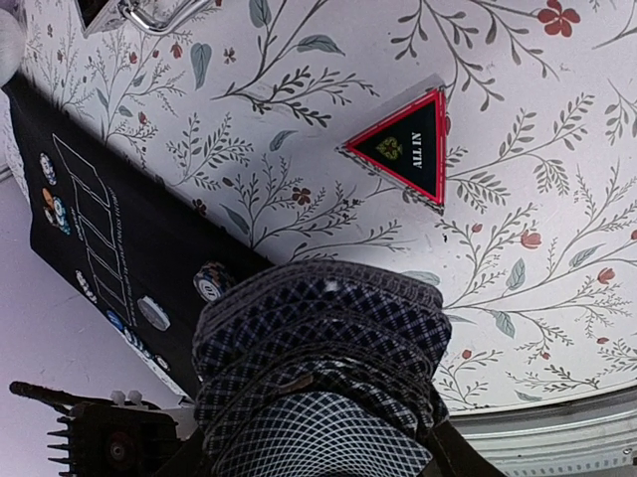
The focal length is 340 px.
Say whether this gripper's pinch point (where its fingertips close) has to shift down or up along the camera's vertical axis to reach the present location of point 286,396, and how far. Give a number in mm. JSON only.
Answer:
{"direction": "up", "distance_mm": 19}

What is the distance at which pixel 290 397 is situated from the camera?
0.07 metres

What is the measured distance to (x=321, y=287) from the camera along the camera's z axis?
7.2 cm

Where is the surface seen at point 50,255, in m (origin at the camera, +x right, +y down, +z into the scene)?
(-0.594, 0.042, 0.583)

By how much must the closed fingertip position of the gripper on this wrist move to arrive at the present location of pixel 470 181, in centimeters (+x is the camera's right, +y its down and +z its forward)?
(7.7, -8.1, 7.1)

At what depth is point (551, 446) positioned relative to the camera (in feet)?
0.78

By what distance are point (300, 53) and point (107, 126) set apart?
0.23 m

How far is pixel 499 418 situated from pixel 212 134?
1.172 feet

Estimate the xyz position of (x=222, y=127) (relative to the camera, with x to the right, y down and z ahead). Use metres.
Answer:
(-0.067, -0.075, 0.218)

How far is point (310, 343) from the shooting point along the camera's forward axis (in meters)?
0.07

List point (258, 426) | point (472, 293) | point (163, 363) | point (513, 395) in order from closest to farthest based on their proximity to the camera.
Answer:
point (258, 426)
point (472, 293)
point (513, 395)
point (163, 363)

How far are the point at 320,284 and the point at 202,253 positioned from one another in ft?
0.82

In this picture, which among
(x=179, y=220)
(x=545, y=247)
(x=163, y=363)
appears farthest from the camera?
(x=163, y=363)

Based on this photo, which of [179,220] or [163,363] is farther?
[163,363]

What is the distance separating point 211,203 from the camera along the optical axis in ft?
0.86

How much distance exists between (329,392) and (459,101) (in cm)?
14.2

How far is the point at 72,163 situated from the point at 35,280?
477 mm

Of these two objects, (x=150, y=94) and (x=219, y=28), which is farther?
(x=150, y=94)

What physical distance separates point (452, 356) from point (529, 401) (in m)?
0.09

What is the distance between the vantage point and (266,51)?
174 mm

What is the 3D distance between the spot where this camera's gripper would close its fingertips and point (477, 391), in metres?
0.21

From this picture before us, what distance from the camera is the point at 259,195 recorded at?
235 mm

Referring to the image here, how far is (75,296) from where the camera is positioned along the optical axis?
0.65 m

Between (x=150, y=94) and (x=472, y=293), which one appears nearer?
(x=472, y=293)

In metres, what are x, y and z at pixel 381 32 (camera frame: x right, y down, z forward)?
(0.030, -0.100, 0.143)

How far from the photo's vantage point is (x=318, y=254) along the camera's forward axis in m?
0.24

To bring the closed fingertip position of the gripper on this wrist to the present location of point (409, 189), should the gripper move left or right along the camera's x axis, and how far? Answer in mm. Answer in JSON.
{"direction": "right", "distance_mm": 47}
